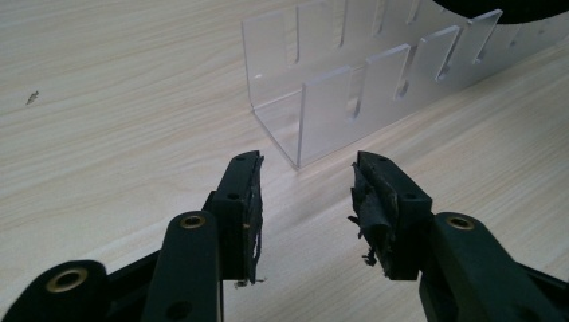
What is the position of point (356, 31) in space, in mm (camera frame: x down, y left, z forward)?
(-98, -54, 219)

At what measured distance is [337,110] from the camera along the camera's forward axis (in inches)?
6.45

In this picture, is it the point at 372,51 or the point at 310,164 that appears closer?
the point at 310,164

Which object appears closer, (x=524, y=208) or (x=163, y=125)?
(x=524, y=208)

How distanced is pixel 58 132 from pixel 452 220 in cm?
25.3

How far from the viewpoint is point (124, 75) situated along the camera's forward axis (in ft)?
0.824

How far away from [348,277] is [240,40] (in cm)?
23.4

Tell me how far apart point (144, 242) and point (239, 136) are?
92mm

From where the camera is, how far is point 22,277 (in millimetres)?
151

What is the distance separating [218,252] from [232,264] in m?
0.018

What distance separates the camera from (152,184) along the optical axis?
18.6 cm

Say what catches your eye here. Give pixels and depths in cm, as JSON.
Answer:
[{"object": "rack", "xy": [336, 86], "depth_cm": 14.8}]

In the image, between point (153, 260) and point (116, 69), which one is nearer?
point (153, 260)

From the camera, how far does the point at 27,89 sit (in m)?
0.240

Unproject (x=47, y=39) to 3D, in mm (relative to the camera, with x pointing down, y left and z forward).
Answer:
(-120, 233, 285)

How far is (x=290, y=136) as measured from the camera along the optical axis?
0.688ft

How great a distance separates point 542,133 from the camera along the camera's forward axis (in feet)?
0.700

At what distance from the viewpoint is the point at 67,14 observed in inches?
12.34
